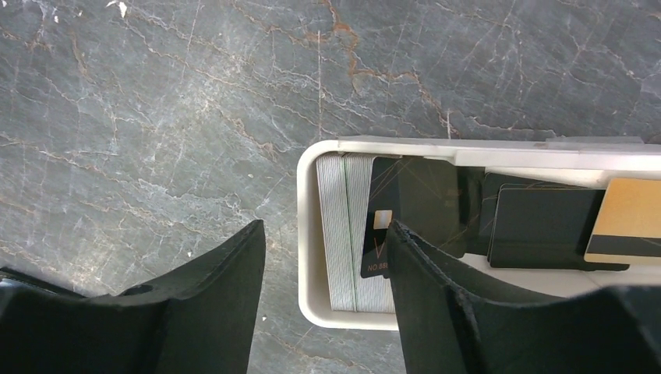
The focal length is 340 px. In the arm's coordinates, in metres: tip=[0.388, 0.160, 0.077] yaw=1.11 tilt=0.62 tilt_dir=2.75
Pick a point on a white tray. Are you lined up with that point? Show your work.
White tray: at (581, 164)
Going straight down, the gripper lands at: (327, 214)
Error right in the picture ≈ 0.111 m
Error up in the picture ≈ 0.027 m
Picture right, in the arm's axes = (cos(yaw), sin(yaw)) = (cos(1.11), sin(1.11)) = (0.445, 0.896)
Picture up, in the arm's axes = (-sin(yaw), cos(yaw)) = (-0.896, 0.445)
Move = error right × picture right + error up × picture up = 0.111 × (0.445, 0.896) + 0.027 × (-0.896, 0.445) = (0.025, 0.111) m
Goal = tip + move = (0.388, 0.160) + (0.025, 0.111) = (0.413, 0.271) m
Length of the move = √(0.025² + 0.111²) = 0.114 m
Lined up (within 0.02 m)? 0.114 ≥ 0.02, so no
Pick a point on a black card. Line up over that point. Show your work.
Black card: at (545, 216)
Going straight down, the gripper lands at: (327, 214)
Error right in the picture ≈ 0.130 m
Error up in the picture ≈ -0.015 m
Picture right, in the arm's axes = (cos(yaw), sin(yaw)) = (cos(1.11), sin(1.11)) = (0.445, 0.896)
Picture up, in the arm's axes = (-sin(yaw), cos(yaw)) = (-0.896, 0.445)
Move = error right × picture right + error up × picture up = 0.130 × (0.445, 0.896) + (-0.015) × (-0.896, 0.445) = (0.071, 0.110) m
Goal = tip + move = (0.388, 0.160) + (0.071, 0.110) = (0.459, 0.270) m
Length of the move = √(0.071² + 0.110²) = 0.131 m
Lined up before the move (within 0.02 m)? 0.131 ≥ 0.02, so no
